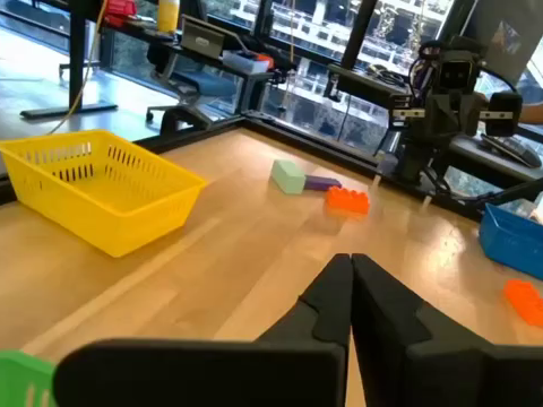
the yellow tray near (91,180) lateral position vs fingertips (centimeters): left by 27
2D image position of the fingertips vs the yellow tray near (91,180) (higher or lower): lower
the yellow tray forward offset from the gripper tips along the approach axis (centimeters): 31
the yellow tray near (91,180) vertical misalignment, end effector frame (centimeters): down by 6
